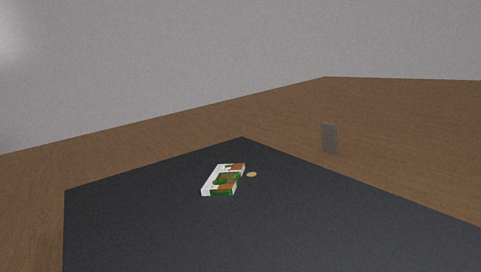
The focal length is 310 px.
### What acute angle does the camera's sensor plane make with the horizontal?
~73 degrees

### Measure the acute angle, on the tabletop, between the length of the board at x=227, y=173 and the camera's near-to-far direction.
~14 degrees

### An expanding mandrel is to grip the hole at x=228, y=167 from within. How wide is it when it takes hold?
~3 centimeters

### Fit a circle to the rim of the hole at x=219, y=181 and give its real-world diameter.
~4 centimeters

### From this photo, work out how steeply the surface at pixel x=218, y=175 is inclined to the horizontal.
~2 degrees

